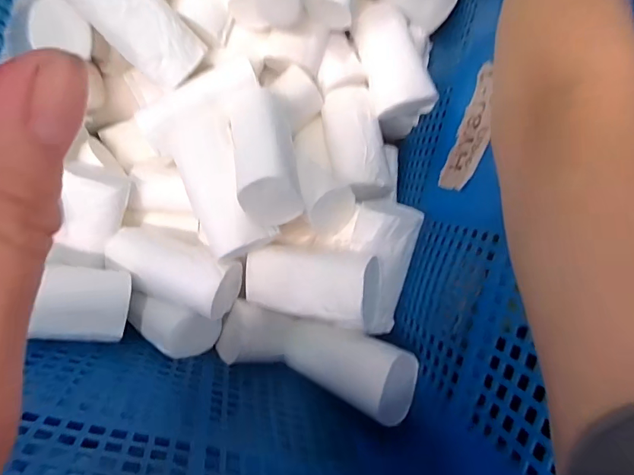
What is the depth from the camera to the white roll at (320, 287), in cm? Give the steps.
Opposite edges: (245, 271), (379, 295)
True size across the line of sight ≈ 13.5 cm
Apparent size = √((379 - 245)² + (295 - 271)²) = 136 px
Focal length ≈ 430 px
Depth = focal length × true size / apparent size = 430 × 13.5 / 136 = 42.7 cm
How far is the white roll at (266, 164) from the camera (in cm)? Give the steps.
Opposite edges: (253, 89), (275, 225)
True size across the line of sight ≈ 13.2 cm
Apparent size = √((275 - 253)² + (225 - 89)²) = 138 px
Depth = focal length × true size / apparent size = 430 × 13.2 / 138 = 41.1 cm
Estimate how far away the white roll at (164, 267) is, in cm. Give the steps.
Opposite edges: (107, 241), (237, 296)
True size across the line of sight ≈ 14.3 cm
Apparent size = √((237 - 107)² + (296 - 241)²) = 141 px
Depth = focal length × true size / apparent size = 430 × 14.3 / 141 = 43.6 cm
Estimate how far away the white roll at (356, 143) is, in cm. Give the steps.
Opposite edges: (341, 87), (367, 200)
True size across the line of sight ≈ 13.7 cm
Apparent size = √((367 - 341)² + (200 - 87)²) = 116 px
Depth = focal length × true size / apparent size = 430 × 13.7 / 116 = 50.8 cm
